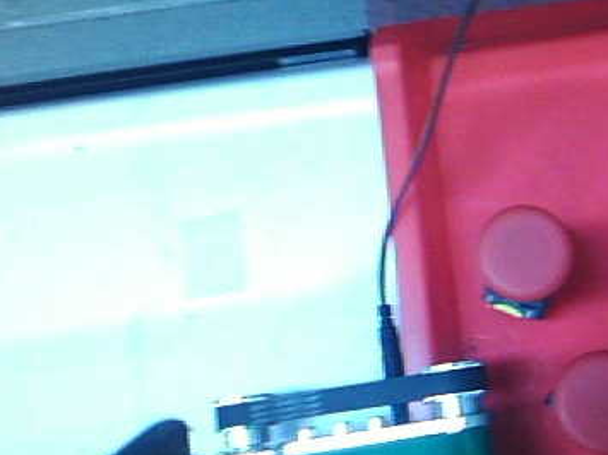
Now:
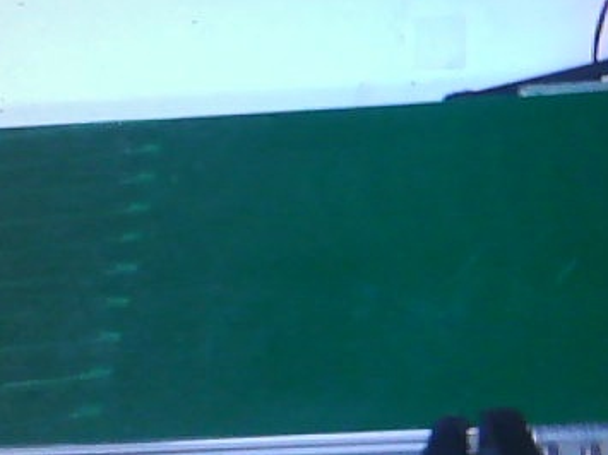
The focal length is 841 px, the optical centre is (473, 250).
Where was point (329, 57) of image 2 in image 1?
[85, 284]
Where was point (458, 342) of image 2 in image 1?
out of view
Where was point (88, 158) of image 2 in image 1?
out of view
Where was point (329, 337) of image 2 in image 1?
out of view
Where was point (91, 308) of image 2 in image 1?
out of view
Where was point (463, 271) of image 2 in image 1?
out of view
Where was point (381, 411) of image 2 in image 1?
out of view
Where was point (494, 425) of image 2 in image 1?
on the gripper
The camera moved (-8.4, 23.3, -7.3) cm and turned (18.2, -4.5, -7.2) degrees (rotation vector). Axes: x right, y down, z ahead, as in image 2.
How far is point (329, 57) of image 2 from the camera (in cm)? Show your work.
In image 1: (85, 284)
Lens distortion: small
Corrected for the turn = (85, 284) rotated by (-18.2, 4.5, 7.2) degrees = (125, 510)
Shift in y = 510 - 57 = 453 px
Pixels from centre = 510 - 250 = 260 px
Depth = (focal length * move down - pixels from centre * move ahead) / shift = (841 * 23.3 - 260 * (-7.3)) / 453 = (19595.3 - (-1898)) / 453 = 21493.3 / 453 = 47.4 cm
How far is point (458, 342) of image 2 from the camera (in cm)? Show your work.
In image 1: out of view, so can't triangulate
Estimated depth ~ 30.8 cm
